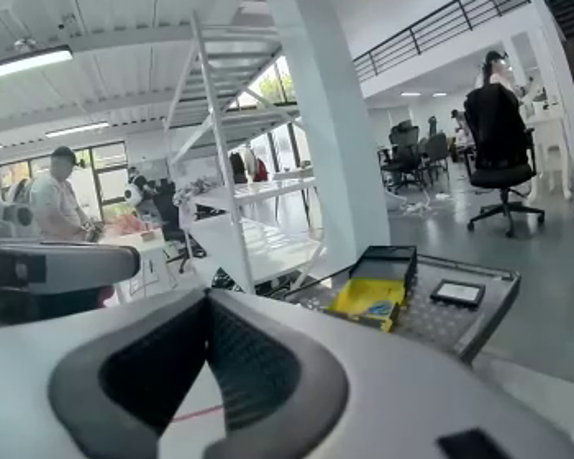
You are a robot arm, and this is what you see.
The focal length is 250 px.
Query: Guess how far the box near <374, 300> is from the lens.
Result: approx. 0.88 meters
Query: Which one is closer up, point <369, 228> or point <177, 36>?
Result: point <369, 228>
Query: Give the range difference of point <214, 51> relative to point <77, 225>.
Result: approx. -0.31 meters
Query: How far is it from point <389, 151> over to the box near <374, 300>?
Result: approx. 4.44 meters
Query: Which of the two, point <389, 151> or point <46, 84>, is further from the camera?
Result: point <389, 151>
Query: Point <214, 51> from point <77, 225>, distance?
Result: approx. 1.63 meters
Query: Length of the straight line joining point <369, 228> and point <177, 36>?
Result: approx. 2.53 meters
